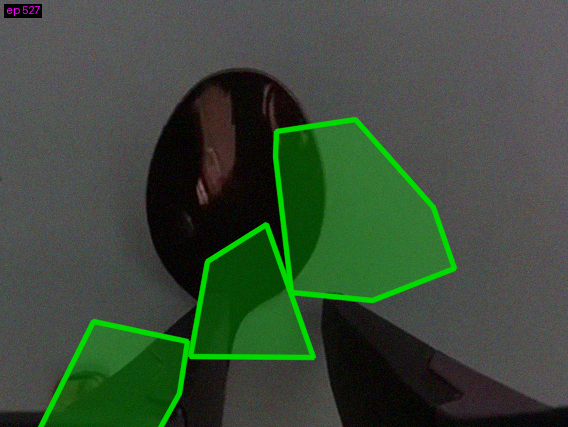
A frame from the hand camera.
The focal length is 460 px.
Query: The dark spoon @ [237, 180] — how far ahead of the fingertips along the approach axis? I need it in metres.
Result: about 0.010 m
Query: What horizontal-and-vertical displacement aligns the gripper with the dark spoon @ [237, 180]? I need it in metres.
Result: left 0.012 m, then up 0.032 m
